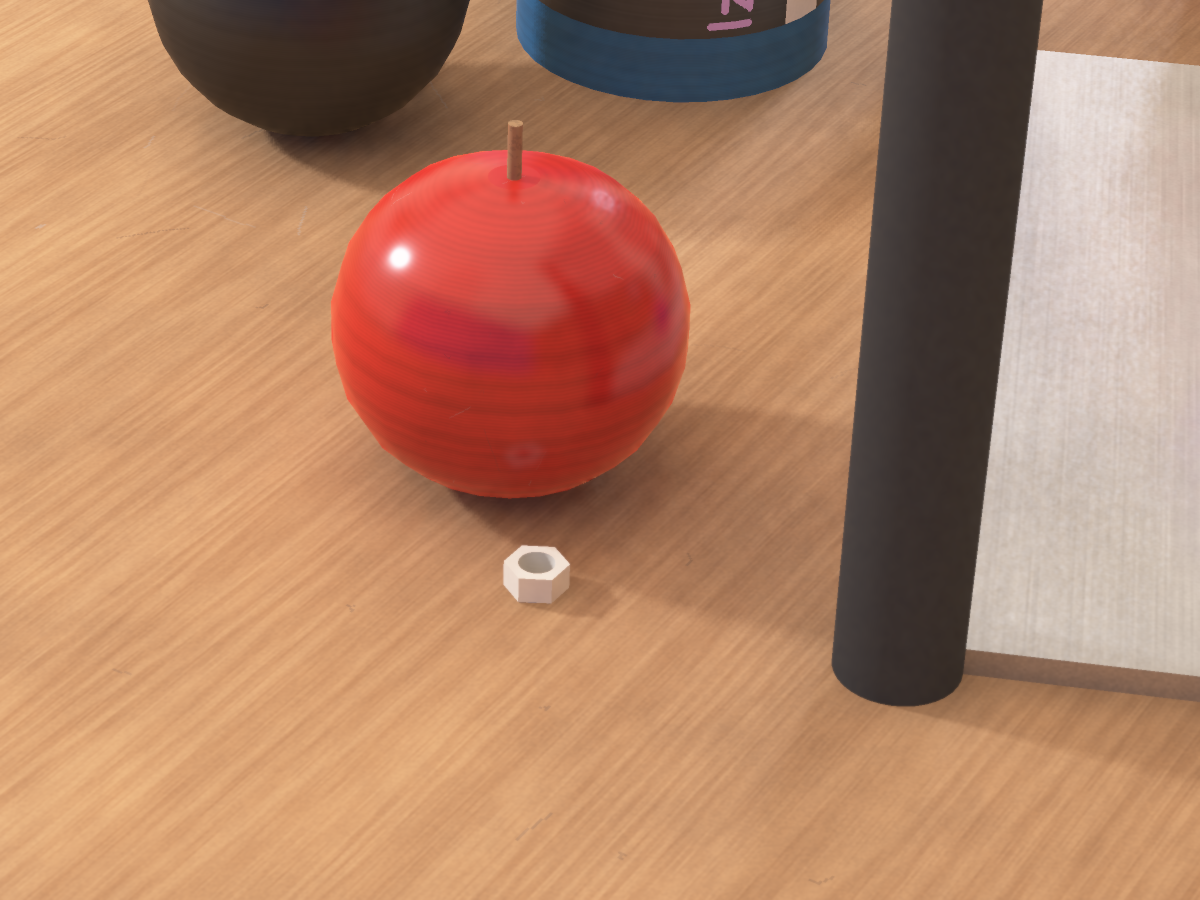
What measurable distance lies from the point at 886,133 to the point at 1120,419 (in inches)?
5.18

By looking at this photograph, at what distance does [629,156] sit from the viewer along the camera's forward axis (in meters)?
0.68

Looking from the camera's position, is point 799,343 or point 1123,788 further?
point 799,343

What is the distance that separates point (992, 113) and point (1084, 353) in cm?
14.9

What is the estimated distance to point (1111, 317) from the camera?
2.036 feet

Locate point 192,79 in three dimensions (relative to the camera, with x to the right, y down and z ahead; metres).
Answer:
(-0.083, -0.075, 0.663)

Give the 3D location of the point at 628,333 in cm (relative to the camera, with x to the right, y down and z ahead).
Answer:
(0.5, -1.9, 54.2)

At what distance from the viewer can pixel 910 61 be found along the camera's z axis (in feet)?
1.53

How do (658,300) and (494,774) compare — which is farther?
(658,300)

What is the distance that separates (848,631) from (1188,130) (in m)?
0.21

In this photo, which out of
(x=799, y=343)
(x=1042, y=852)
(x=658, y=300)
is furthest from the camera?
(x=799, y=343)

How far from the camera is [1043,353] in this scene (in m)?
0.61

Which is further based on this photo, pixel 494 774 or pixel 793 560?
pixel 793 560

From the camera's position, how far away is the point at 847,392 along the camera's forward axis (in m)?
0.60

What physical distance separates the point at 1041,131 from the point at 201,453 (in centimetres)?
20.5

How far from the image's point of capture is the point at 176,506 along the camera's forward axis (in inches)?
22.27

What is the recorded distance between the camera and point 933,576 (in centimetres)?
51.2

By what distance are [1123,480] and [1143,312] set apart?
60 millimetres

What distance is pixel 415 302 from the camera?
0.54 m

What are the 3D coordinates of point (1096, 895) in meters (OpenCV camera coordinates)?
(0.074, 0.067, 0.488)

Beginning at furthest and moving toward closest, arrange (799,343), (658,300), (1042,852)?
(799,343) → (658,300) → (1042,852)

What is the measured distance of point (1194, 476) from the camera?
575 mm
